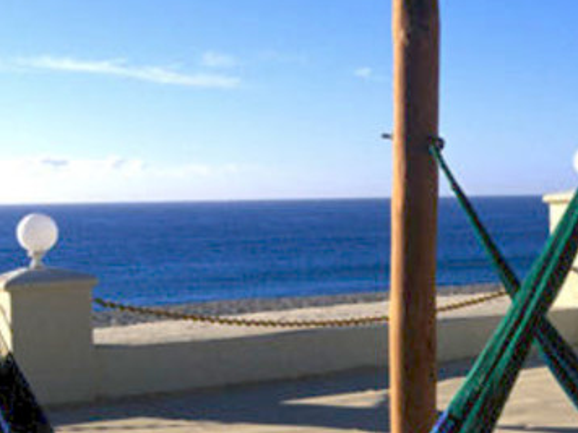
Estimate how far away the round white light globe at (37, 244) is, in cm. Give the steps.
Edge pixels: (37, 212), (37, 268)
True span ~ 35.2 cm
Apparent span = 268 - 212 = 56 px
Focal length ~ 990 px
Depth = focal length * true span / apparent span = 990 * 35.2 / 56 = 622.3 cm
